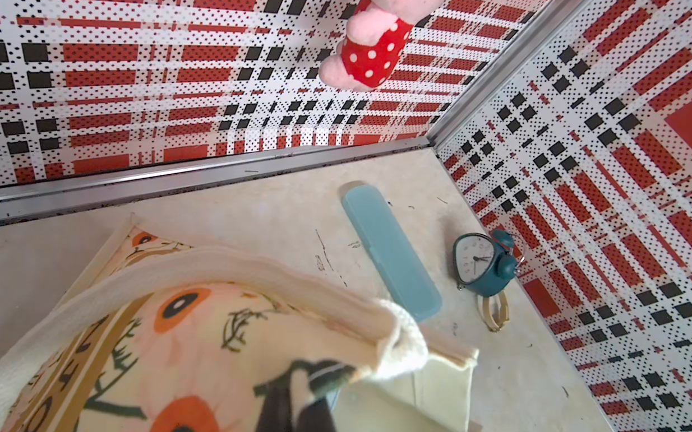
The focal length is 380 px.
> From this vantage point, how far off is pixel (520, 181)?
About 79.7 cm.
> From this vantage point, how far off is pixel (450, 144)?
About 88.4 cm.
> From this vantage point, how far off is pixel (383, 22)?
About 35.7 cm.
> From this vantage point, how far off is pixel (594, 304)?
About 75.6 cm.
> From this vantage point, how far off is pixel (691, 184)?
About 62.5 cm.
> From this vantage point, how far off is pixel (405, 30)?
About 38.3 cm.
